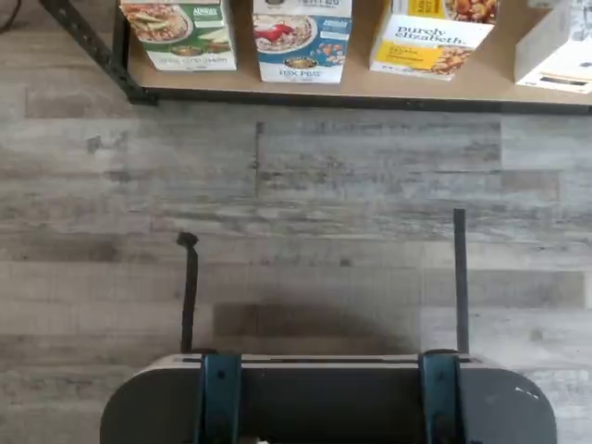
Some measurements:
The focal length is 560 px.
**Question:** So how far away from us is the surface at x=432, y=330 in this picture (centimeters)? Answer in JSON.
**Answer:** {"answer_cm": 95.0}

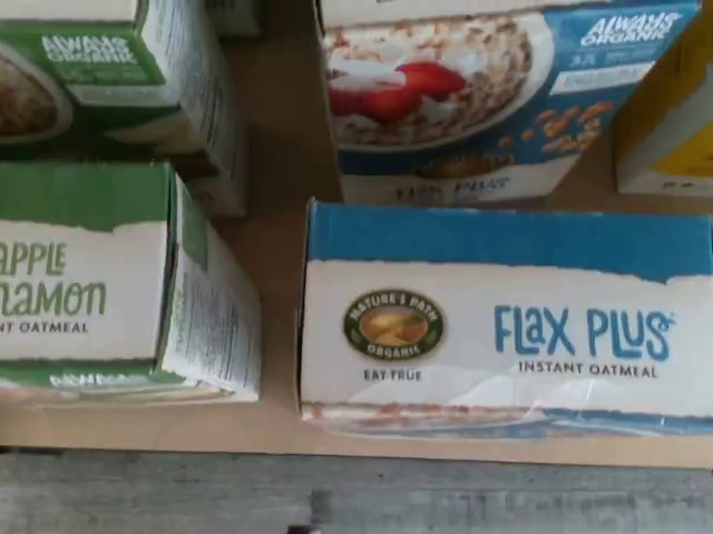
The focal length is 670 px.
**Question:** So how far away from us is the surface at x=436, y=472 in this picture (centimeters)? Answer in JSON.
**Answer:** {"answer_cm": 46.3}

